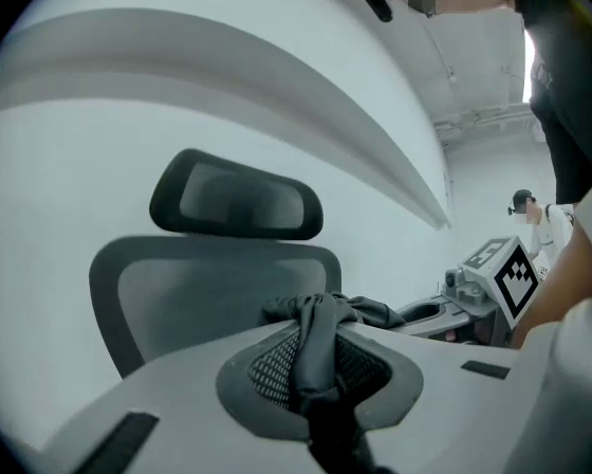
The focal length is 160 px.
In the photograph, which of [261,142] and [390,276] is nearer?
[261,142]

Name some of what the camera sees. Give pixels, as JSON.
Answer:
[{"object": "bag", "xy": [315, 338]}]

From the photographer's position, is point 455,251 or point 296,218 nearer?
point 296,218

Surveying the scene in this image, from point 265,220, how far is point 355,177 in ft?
1.561

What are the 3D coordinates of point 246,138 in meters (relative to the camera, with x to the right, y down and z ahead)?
(-0.129, -0.252, 0.369)

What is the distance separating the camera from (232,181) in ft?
0.989

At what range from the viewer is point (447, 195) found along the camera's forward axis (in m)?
1.692

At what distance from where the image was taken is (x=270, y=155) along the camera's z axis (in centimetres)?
40.6

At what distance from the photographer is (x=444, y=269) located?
188.2cm

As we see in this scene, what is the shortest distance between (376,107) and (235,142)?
0.540 metres

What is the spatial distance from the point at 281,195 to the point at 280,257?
5.67 inches

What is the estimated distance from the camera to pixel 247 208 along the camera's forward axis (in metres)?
0.320

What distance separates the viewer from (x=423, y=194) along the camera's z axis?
99.7 cm

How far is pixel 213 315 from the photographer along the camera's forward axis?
23.8cm

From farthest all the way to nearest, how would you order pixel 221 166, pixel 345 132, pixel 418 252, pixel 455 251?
1. pixel 455 251
2. pixel 418 252
3. pixel 345 132
4. pixel 221 166

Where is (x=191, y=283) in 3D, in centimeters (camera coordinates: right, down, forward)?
(-16.9, 7.3, 23.1)

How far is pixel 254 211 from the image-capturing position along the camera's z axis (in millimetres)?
328

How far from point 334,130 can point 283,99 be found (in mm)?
225
